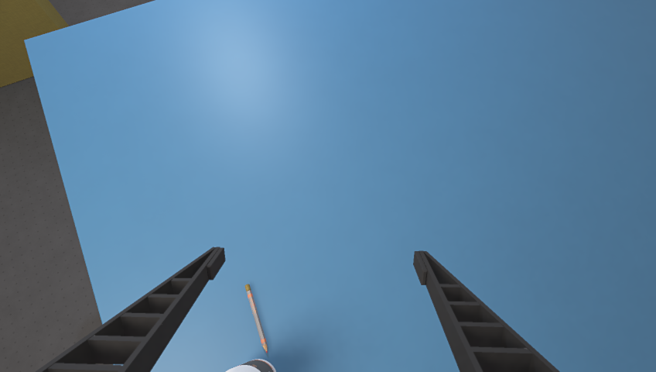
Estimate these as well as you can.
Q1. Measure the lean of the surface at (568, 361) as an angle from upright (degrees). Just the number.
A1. 90

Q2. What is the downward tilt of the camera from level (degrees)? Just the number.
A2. 65

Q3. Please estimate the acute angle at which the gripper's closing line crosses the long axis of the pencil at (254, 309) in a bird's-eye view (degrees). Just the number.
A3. 66

